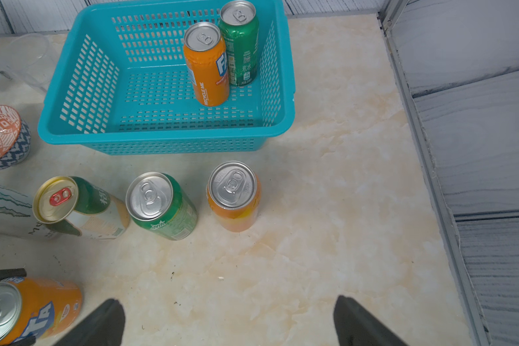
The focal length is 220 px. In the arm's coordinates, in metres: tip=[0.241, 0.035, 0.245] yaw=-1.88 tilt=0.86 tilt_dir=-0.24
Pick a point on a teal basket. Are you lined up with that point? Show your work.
Teal basket: at (122, 105)
Where the gripper would land, going straight down: (244, 284)
Offset right in the image ≈ -0.231 m
Offset up in the image ≈ 0.292 m
Image right, in the arm's axes = (cos(yaw), sin(yaw)) = (cos(-1.88), sin(-1.88)) = (-0.304, -0.953)
Image up, in the arm's axes = (-sin(yaw), cos(yaw)) = (0.953, -0.304)
Move = offset right · image right + offset up · image up = -0.231 · (-0.304, -0.953) + 0.292 · (0.953, -0.304) = (0.348, 0.131) m
Target = tip + move = (0.241, 0.035) + (0.348, 0.131) = (0.589, 0.166) m
Distance to move = √(0.348² + 0.131²) = 0.372 m
Lined up (within 0.02 m)? 0.372 ≥ 0.02, so no
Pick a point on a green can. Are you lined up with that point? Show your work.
Green can: at (239, 21)
Where the gripper would land, going straight down: (244, 284)
Offset right in the image ≈ 0.002 m
Offset up in the image ≈ 0.332 m
Image right, in the arm's axes = (cos(yaw), sin(yaw)) = (cos(-1.88), sin(-1.88)) = (-0.304, -0.953)
Image up, in the arm's axes = (-sin(yaw), cos(yaw)) = (0.953, -0.304)
Move = offset right · image right + offset up · image up = 0.002 · (-0.304, -0.953) + 0.332 · (0.953, -0.304) = (0.316, -0.103) m
Target = tip + move = (0.241, 0.035) + (0.316, -0.103) = (0.557, -0.068) m
Distance to move = √(0.316² + (-0.103)²) = 0.332 m
Lined up (within 0.02 m)? 0.332 ≥ 0.02, so no
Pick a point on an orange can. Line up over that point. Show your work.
Orange can: at (204, 44)
Where the gripper would land, going straight down: (244, 284)
Offset right in the image ≈ -0.049 m
Offset up in the image ≈ 0.290 m
Image right, in the arm's axes = (cos(yaw), sin(yaw)) = (cos(-1.88), sin(-1.88)) = (-0.304, -0.953)
Image up, in the arm's axes = (-sin(yaw), cos(yaw)) = (0.953, -0.304)
Move = offset right · image right + offset up · image up = -0.049 · (-0.304, -0.953) + 0.290 · (0.953, -0.304) = (0.291, -0.041) m
Target = tip + move = (0.241, 0.035) + (0.291, -0.041) = (0.532, -0.006) m
Distance to move = √(0.291² + (-0.041)²) = 0.294 m
Lined up before moving (within 0.02 m)? 0.294 ≥ 0.02, so no
